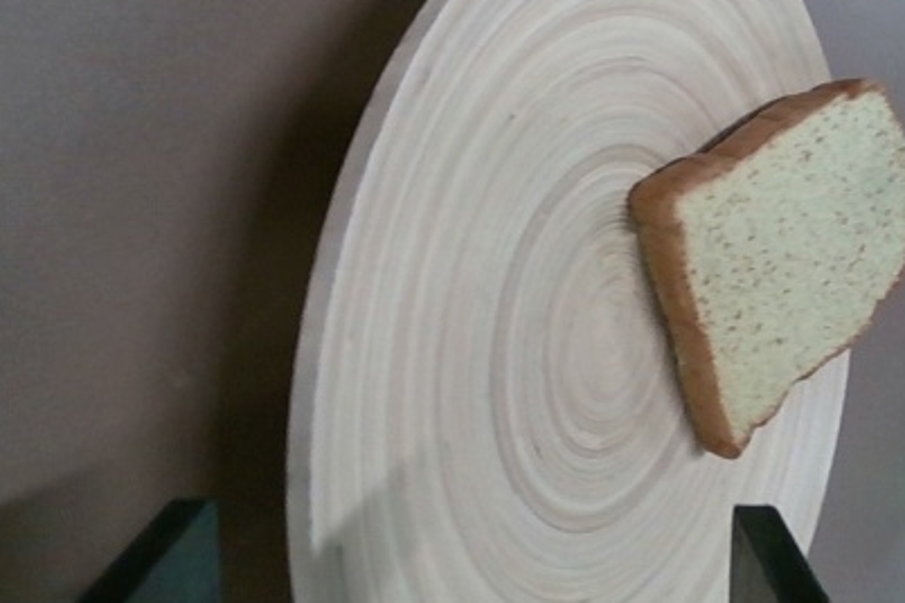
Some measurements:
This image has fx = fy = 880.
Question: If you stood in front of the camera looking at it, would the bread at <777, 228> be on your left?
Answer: yes

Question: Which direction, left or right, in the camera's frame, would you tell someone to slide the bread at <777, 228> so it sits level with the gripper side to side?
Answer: left

